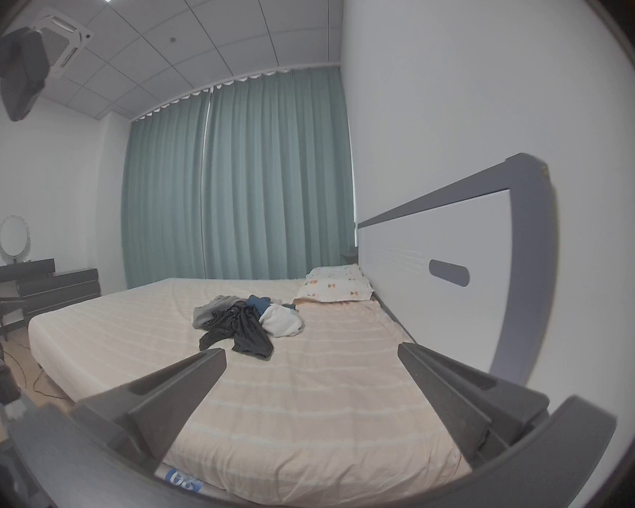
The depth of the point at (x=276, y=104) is 180 cm.
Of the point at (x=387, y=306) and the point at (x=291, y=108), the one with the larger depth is the point at (x=291, y=108).
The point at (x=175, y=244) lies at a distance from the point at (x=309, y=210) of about 171 cm.
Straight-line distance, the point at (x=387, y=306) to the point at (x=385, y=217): 40 cm.
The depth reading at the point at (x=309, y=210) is 191 cm.
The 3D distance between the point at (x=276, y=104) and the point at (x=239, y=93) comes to 57 cm.
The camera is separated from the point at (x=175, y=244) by 199 cm.
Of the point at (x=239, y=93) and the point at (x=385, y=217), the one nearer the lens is the point at (x=385, y=217).
